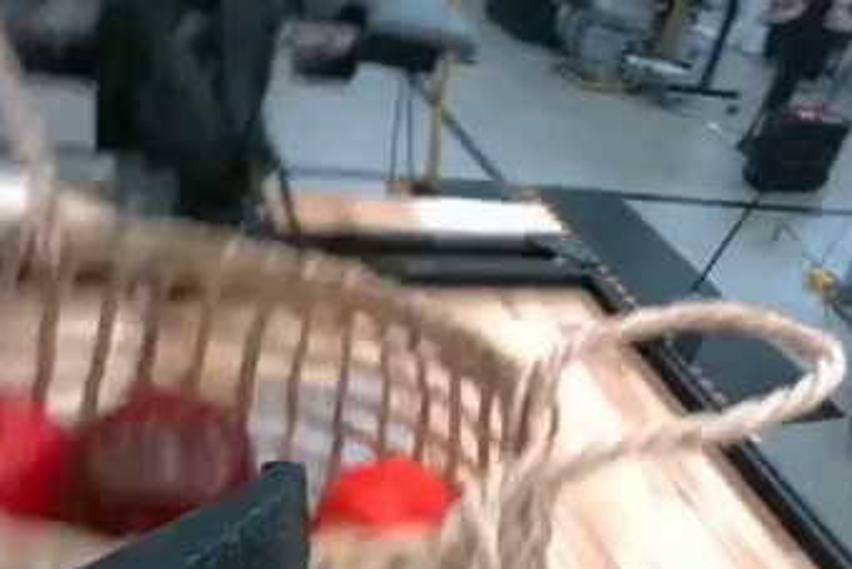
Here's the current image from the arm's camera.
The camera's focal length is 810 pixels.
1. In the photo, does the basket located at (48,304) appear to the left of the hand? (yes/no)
Yes.
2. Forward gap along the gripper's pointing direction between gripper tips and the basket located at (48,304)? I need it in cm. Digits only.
24.8
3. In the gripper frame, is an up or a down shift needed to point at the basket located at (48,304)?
down
